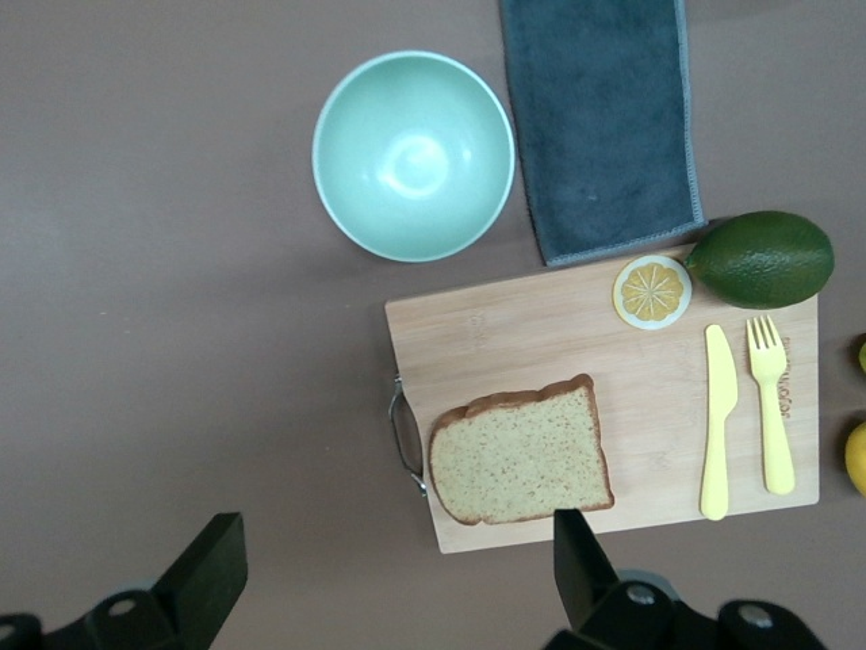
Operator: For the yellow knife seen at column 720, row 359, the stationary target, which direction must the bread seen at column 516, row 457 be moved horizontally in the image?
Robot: Right.
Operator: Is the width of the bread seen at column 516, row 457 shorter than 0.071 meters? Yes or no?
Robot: No.
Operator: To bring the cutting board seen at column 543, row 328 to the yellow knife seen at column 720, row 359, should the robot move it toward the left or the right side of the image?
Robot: Right.
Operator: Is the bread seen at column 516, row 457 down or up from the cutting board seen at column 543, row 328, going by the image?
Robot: Down.
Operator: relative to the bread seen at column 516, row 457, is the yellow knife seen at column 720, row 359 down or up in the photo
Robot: Up.
